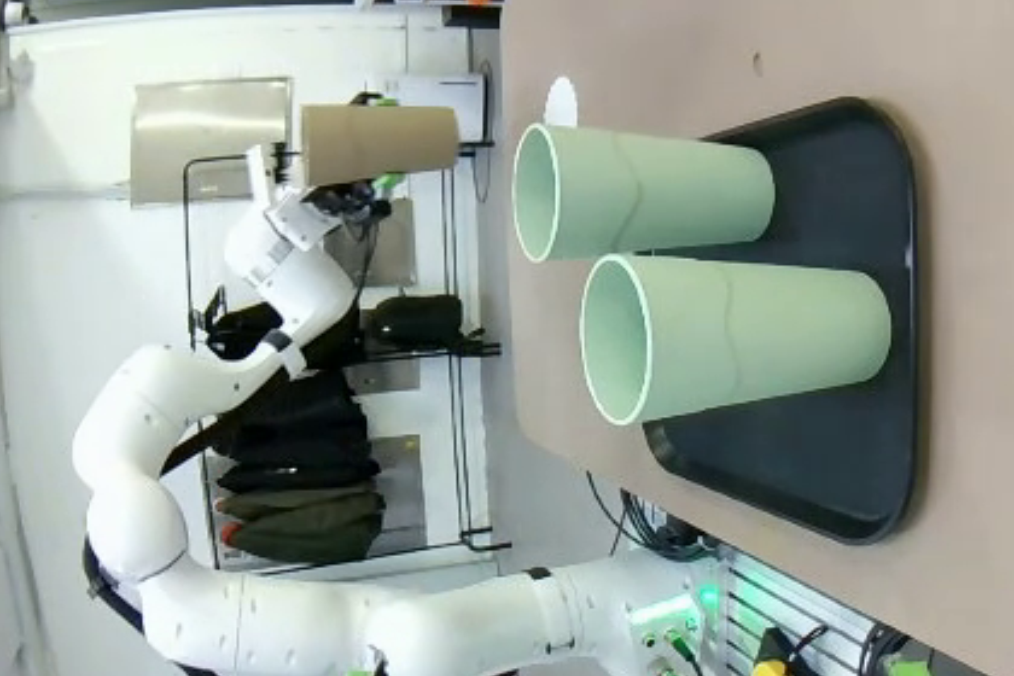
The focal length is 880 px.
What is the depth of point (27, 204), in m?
3.465
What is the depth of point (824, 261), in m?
0.526
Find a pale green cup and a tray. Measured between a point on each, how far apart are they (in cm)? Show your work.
Pale green cup: at (686, 336), depth ≈ 41.1 cm
Tray: at (819, 462), depth ≈ 55.6 cm
Difference across the image ≈ 11.7 cm
Depth difference = 55.6 - 41.1 = 14.5 cm
Distance = sqrt(difference across the image^2 + depth difference^2) = sqrt(11.7^2 + 14.5^2) = 18.6 cm
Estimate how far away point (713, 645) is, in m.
0.970
